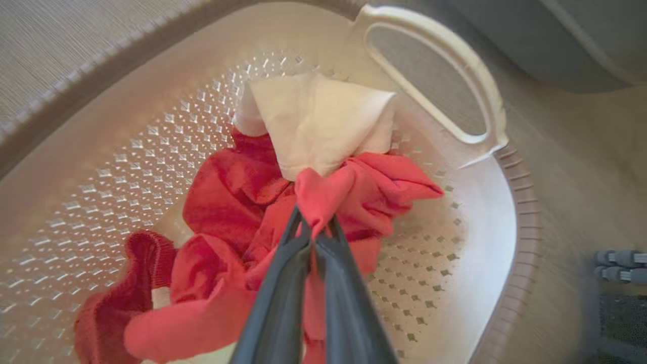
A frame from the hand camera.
From the lens, the basket seen at x=525, y=227 is about 13.7 cm away.
From where the picture was taken, the spot at x=179, y=145 is about 17.9 cm away.
The range from the camera to the clothing seen at x=227, y=197 is 19.0 cm.
The spot at x=217, y=83 has a depth from the camera of 16.2 cm.
